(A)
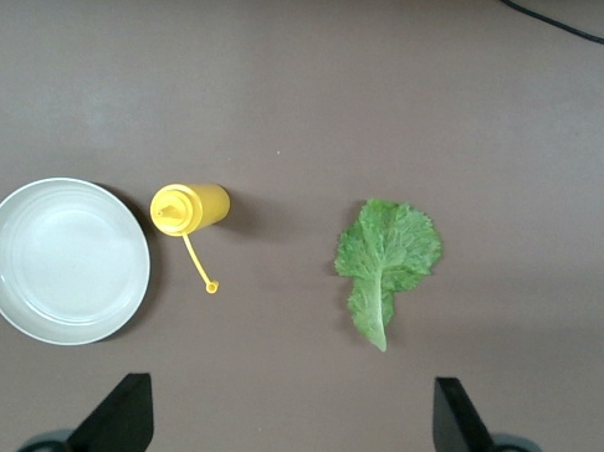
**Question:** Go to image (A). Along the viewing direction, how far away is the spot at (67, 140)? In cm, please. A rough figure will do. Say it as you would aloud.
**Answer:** fifty-nine centimetres

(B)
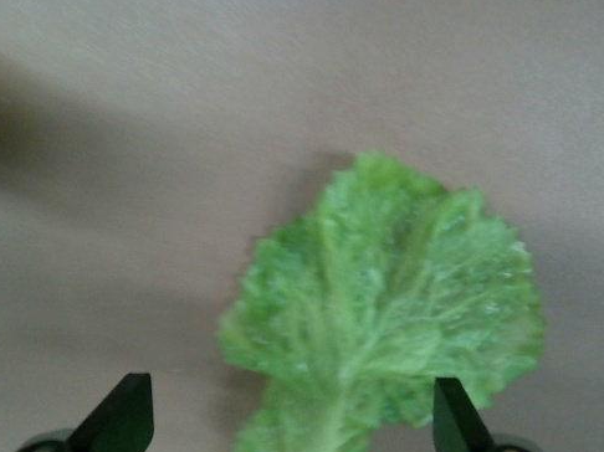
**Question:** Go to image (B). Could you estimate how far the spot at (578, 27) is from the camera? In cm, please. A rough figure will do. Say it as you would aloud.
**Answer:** eighteen centimetres

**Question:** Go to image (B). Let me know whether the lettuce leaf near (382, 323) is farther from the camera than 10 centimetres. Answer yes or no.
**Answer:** yes

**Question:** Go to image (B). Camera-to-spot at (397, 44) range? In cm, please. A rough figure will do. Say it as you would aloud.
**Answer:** eighteen centimetres

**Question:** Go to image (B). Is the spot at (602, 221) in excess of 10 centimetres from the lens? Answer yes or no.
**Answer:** yes

